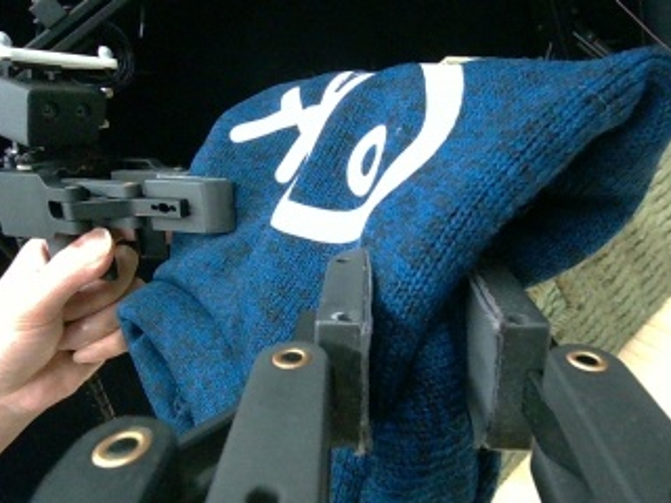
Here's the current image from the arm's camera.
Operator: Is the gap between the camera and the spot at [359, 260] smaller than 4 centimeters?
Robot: Nope
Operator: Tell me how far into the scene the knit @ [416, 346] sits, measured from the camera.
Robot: 8.2 centimeters
